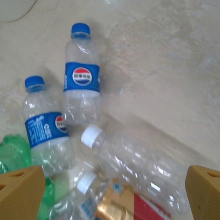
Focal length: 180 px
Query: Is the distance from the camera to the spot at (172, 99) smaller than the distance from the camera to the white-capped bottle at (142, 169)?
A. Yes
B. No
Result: B. No
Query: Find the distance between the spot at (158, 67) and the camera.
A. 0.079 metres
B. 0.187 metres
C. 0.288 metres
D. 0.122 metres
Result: C. 0.288 metres
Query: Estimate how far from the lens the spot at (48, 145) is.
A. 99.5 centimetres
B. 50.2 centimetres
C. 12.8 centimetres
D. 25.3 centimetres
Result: D. 25.3 centimetres
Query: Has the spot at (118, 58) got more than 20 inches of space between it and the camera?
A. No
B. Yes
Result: A. No
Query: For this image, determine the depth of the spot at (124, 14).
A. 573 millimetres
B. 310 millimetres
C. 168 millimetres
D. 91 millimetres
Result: B. 310 millimetres
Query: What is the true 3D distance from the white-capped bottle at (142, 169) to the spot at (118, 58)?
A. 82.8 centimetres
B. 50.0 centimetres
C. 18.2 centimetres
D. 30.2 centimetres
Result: C. 18.2 centimetres
